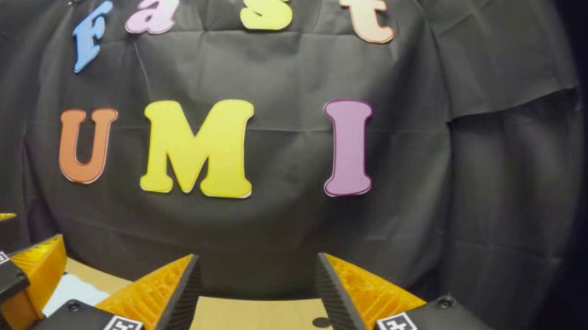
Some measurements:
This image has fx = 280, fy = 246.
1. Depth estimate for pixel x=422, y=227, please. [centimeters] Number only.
84.2
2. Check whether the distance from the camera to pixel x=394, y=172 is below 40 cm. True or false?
False.
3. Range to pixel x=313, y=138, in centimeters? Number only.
81.8
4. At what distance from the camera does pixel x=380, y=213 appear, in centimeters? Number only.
84.4
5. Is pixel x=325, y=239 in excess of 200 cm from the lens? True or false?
False.
